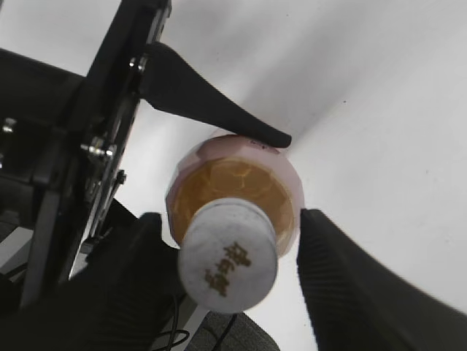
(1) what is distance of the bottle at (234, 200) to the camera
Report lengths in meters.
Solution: Looks like 0.115 m.
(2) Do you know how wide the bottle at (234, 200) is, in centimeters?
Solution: Around 5.6 cm across.
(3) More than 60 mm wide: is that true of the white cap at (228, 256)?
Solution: No
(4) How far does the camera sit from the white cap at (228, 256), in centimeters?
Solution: Roughly 10.1 cm from the viewpoint.
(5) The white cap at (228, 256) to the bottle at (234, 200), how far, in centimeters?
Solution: Approximately 2.0 cm.
